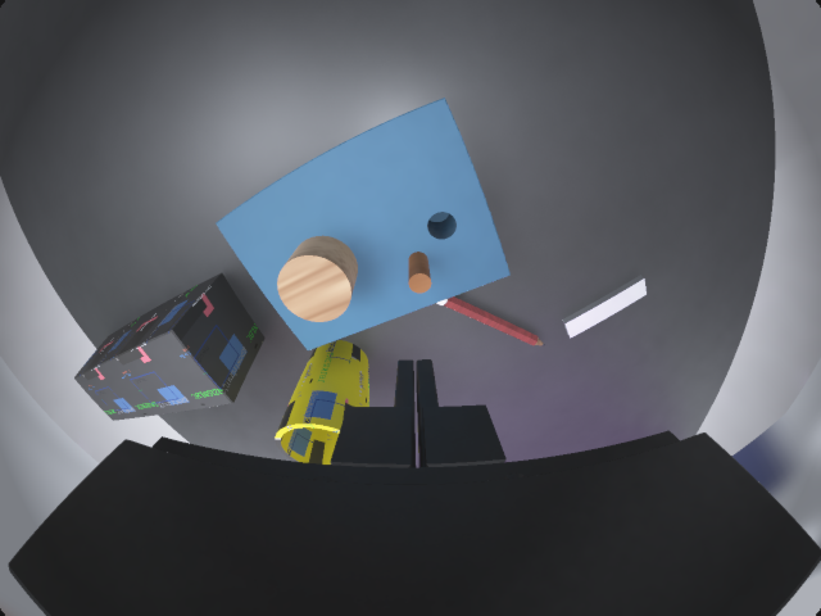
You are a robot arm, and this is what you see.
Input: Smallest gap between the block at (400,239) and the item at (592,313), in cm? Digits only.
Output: 7
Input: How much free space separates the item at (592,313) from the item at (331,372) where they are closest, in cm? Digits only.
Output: 13
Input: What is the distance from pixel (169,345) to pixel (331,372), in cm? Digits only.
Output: 9
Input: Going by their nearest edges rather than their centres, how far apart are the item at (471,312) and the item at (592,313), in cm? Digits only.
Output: 2
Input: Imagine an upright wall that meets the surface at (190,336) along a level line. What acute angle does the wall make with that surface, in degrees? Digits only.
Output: 0
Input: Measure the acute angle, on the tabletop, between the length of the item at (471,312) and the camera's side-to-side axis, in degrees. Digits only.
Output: 27
